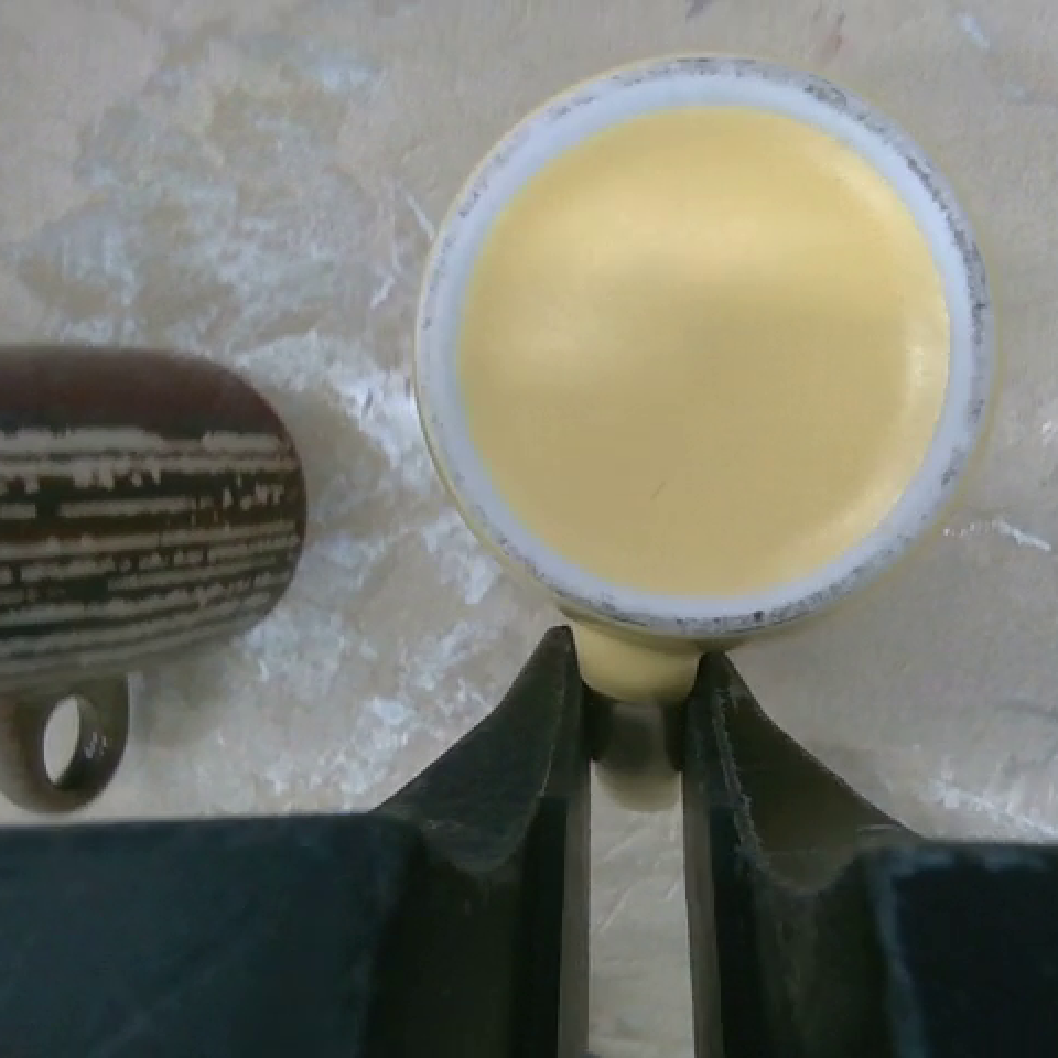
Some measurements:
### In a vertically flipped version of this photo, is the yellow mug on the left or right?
right

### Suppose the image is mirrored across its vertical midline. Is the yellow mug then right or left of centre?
left

